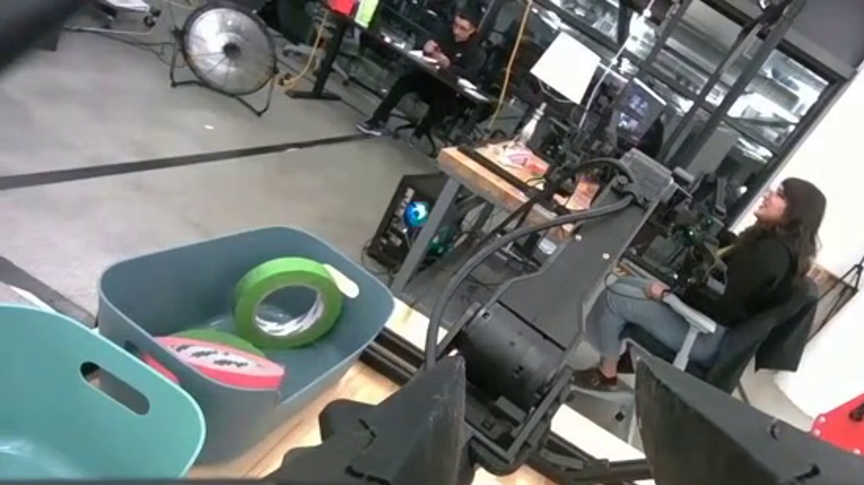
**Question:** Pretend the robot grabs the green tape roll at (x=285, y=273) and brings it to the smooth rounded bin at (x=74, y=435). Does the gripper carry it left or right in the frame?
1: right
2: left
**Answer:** 2

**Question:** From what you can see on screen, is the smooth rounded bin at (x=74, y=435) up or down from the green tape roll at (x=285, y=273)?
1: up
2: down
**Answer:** 2

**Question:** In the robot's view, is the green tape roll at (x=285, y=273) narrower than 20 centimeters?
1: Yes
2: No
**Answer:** 1

